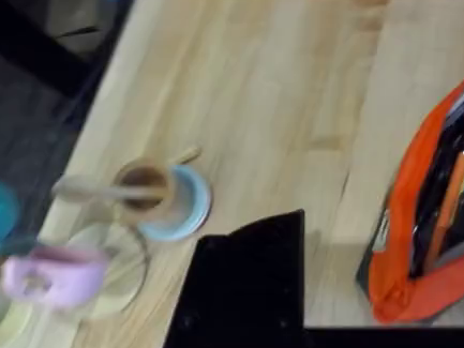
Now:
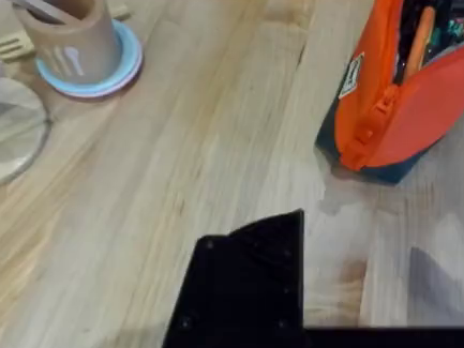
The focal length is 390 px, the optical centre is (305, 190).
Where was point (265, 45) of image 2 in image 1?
[312, 176]
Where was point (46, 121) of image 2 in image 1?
[145, 260]
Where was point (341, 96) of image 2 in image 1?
[374, 250]
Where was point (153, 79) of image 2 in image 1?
[220, 216]
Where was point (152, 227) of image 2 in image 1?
out of view
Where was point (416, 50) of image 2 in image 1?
[446, 205]
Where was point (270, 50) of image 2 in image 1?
[317, 182]
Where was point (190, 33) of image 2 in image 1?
[248, 168]
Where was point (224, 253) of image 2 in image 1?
on the gripper
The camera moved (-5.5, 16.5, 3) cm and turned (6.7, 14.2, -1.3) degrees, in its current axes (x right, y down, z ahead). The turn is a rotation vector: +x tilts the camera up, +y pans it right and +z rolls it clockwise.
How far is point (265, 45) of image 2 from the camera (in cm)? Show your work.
Same point in image 1: (312, 176)
Lens distortion: small
Without the rotation = (312, 176) rotated by (-6.7, -14.2, 1.3) degrees = (213, 221)
Parallax in y = 221 - 45 = 176 px
Pixels from centre = 221 - 190 = 31 px
Depth = (focal length × move down - pixels from centre × move ahead) / parallax = (390 × 16.5 - 31 × 3) / 176 = (6435 - 93) / 176 = 6342 / 176 = 36.0 cm
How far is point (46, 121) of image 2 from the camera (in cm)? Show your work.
Same point in image 1: (145, 260)
Lens distortion: small
Without the rotation = (145, 260) rotated by (-6.7, -14.2, 1.3) degrees = (6, 318)
Parallax in y = 318 - 121 = 197 px
Pixels from centre = 318 - 190 = 128 px
Depth = (focal length × move down - pixels from centre × move ahead) / parallax = (390 × 16.5 - 128 × 3) / 197 = (6435 - 384) / 197 = 6051 / 197 = 30.7 cm
